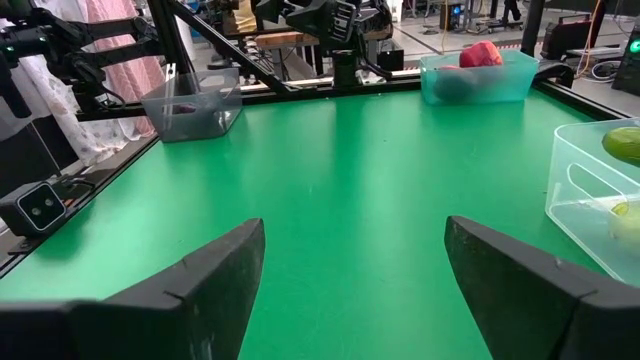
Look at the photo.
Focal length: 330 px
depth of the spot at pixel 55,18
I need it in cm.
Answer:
approximately 68.6 centimetres
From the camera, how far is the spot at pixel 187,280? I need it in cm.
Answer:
approximately 6.7 centimetres
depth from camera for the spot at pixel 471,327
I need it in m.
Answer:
approximately 0.232 metres
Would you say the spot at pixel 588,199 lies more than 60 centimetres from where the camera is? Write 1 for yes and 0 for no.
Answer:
0
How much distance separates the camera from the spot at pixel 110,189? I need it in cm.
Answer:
approximately 49.0 centimetres
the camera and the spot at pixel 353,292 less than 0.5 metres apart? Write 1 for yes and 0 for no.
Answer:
1
